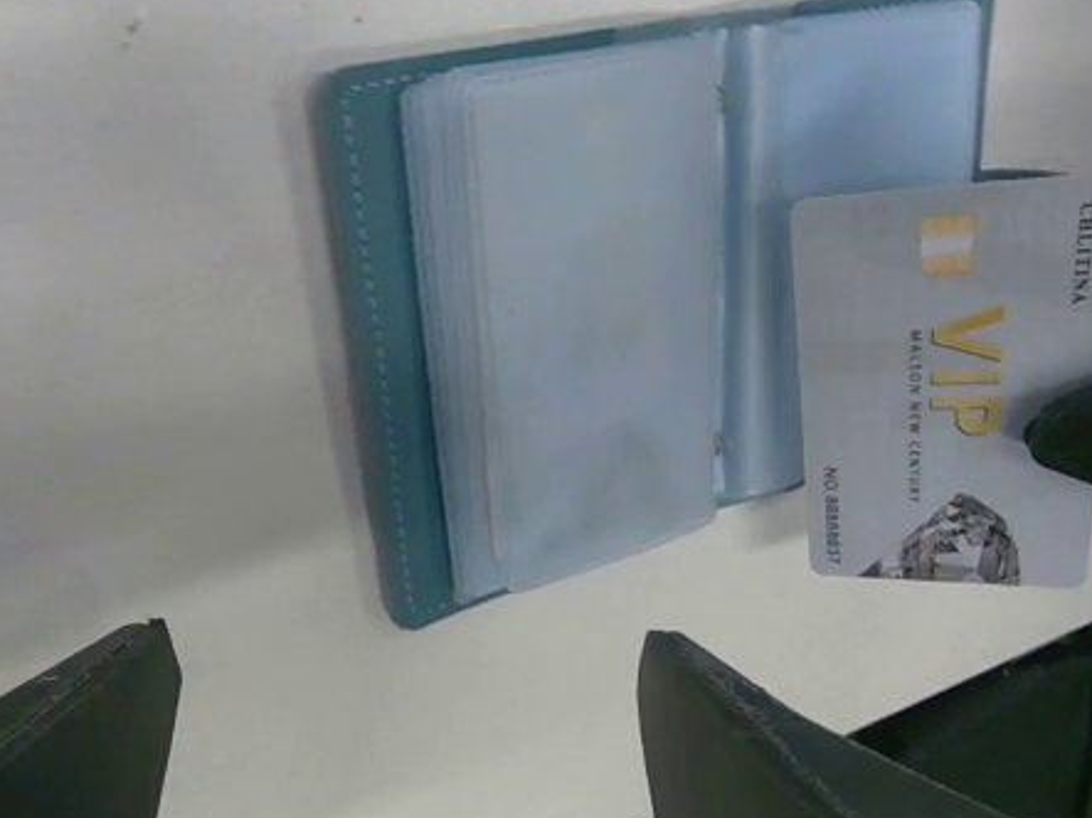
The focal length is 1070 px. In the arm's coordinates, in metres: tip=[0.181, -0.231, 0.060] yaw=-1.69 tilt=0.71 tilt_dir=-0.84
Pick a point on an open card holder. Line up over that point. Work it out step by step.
Open card holder: at (568, 291)
Spot straight below the gripper: (275, 522)
Offset right in the image: about 0.054 m
Offset up in the image: about 0.039 m
Image right, in the arm's axes = (cos(yaw), sin(yaw)) = (cos(-1.69), sin(-1.69)) = (-0.119, -0.993)
Image up, in the arm's axes = (-sin(yaw), cos(yaw)) = (0.993, -0.119)
Move = offset right * image right + offset up * image up = 0.054 * (-0.119, -0.993) + 0.039 * (0.993, -0.119) = (0.032, -0.058) m
Target = tip + move = (0.181, -0.231) + (0.032, -0.058) = (0.213, -0.289) m
Distance to move = sqrt(0.032^2 + (-0.058)^2) = 0.066 m
Already lined up (within 0.02 m)? 0.066 >= 0.02, so no
